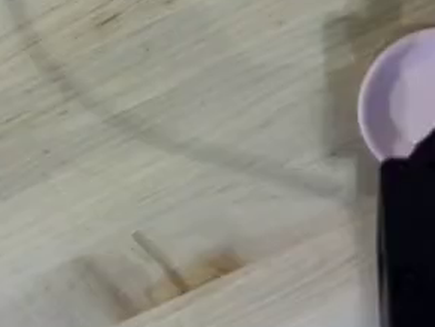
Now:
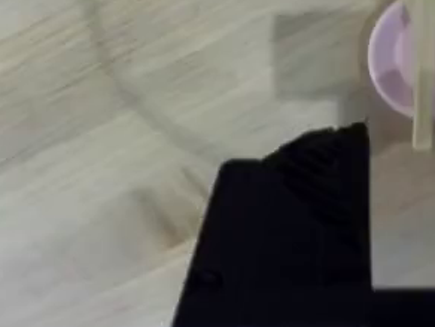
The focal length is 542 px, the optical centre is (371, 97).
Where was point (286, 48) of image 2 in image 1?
[258, 96]
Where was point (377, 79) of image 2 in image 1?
[367, 132]
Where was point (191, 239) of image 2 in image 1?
[152, 311]
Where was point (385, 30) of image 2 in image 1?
[380, 75]
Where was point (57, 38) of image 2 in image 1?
out of view
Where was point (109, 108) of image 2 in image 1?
[42, 166]
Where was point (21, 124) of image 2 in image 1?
out of view
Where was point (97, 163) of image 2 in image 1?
[30, 229]
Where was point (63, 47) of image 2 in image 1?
out of view
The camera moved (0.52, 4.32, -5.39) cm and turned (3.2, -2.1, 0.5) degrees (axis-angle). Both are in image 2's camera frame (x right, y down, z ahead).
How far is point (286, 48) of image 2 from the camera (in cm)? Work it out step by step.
In image 1: (258, 96)
Lens distortion: small
With the camera's turn undone = (258, 96) rotated by (-3.2, 2.1, -0.5) degrees = (279, 127)
Shift in y = 127 - 48 = 79 px
Pixels from centre = 127 - 97 = 30 px
Depth = (focal length * move down - pixels from centre * move ahead) / shift = (542 * 4.32 - 30 * (-5.39)) / 79 = (2341.44 - (-161.7)) / 79 = 2503.14 / 79 = 31.7 cm
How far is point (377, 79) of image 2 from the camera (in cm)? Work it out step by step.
In image 1: (367, 132)
Lens distortion: small
With the camera's turn undone = (367, 132) rotated by (-3.2, 2.1, -0.5) degrees = (387, 163)
Shift in y = 163 - 79 = 84 px
Pixels from centre = 163 - 97 = 66 px
Depth = (focal length * move down - pixels from centre * move ahead) / shift = (542 * 4.32 - 66 * (-5.39)) / 84 = (2341.44 - (-355.74)) / 84 = 2697.18 / 84 = 32.1 cm
